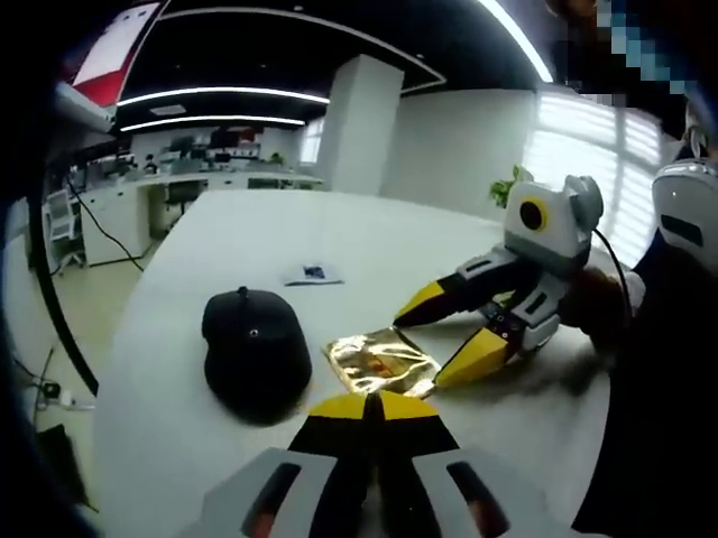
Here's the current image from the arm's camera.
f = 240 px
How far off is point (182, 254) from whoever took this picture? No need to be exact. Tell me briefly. The camera sees point (182, 254) at a depth of 9 inches.
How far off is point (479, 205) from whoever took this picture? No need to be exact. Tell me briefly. The camera sees point (479, 205) at a depth of 103 inches.
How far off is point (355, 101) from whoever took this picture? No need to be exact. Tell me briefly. The camera sees point (355, 101) at a depth of 90 inches.
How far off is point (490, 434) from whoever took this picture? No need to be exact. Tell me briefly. The camera sees point (490, 434) at a depth of 4 inches.
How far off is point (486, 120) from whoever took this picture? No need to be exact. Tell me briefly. The camera sees point (486, 120) at a depth of 89 inches.
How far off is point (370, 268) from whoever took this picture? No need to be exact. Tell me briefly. The camera sees point (370, 268) at a depth of 12 inches.
